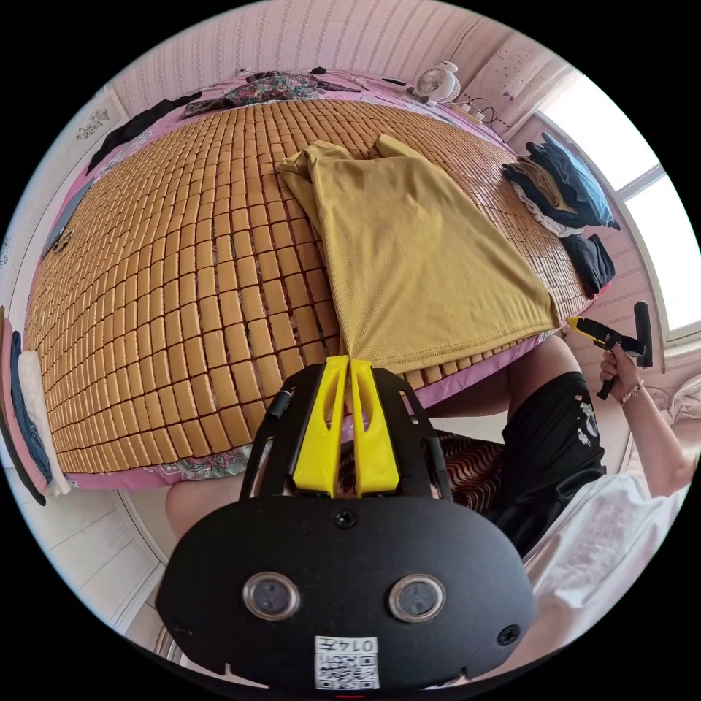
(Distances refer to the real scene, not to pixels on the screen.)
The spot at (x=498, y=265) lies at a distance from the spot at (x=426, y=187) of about 0.185m.
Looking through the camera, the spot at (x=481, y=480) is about 0.272m away.
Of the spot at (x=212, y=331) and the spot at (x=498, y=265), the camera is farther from the spot at (x=498, y=265).
